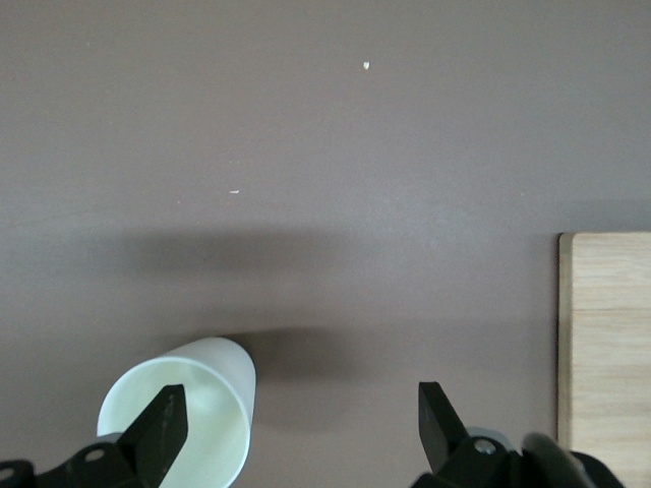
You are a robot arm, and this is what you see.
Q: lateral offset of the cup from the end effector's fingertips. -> 1.8in left
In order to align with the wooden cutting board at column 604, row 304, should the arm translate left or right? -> right
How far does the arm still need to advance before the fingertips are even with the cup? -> about 1.2in
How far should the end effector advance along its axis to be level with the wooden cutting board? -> about 3.8in
